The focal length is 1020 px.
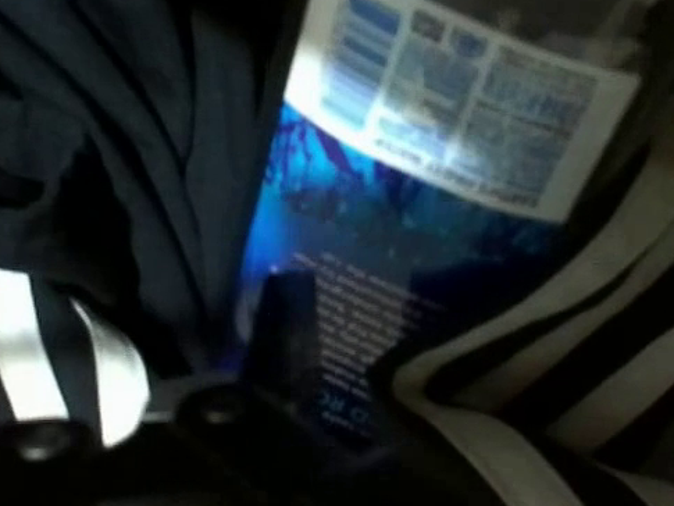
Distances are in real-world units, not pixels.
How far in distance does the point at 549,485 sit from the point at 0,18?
14.3 centimetres

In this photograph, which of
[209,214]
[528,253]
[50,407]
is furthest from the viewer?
[209,214]

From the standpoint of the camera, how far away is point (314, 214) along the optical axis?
0.565ft

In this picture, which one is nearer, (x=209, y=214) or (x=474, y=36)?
(x=474, y=36)

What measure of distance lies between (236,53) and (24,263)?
0.069 meters

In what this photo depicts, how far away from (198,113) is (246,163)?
0.016 meters

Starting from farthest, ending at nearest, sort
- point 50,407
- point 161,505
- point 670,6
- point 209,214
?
point 209,214
point 50,407
point 670,6
point 161,505

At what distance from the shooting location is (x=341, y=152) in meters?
0.162

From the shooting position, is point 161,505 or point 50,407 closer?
point 161,505

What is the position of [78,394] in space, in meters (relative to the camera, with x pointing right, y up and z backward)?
(-0.052, -0.028, -0.211)

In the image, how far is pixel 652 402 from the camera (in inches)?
7.47

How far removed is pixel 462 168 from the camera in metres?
0.156

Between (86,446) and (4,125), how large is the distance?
126mm

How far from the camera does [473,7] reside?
14.0 cm

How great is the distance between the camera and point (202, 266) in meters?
0.236

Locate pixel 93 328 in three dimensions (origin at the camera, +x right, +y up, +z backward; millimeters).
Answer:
(-49, -15, -213)

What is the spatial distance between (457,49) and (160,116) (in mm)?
104

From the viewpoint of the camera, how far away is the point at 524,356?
0.584 feet

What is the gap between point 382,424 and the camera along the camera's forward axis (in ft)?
0.597

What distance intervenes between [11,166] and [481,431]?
0.378ft

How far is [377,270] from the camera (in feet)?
0.570

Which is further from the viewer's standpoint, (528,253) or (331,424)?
(331,424)

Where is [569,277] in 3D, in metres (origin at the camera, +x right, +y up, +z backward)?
(0.039, -0.004, -0.170)
